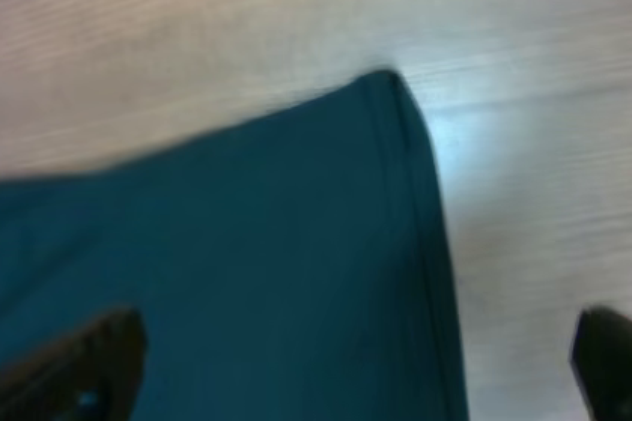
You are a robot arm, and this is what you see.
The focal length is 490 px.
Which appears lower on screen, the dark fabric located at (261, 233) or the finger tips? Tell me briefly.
In the frame, the finger tips appear lower than the dark fabric located at (261, 233).
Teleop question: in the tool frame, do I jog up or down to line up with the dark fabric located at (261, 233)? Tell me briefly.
Move the gripper down.
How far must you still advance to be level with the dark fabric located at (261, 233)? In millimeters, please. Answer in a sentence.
Along where the gripper points, the separation between its tips and the dark fabric located at (261, 233) is 217 millimeters.
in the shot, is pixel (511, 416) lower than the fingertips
Yes.
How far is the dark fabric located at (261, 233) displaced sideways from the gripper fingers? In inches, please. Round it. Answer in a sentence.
The horizontal offset in the image from the tool tip to the dark fabric located at (261, 233) is 3 inches left.
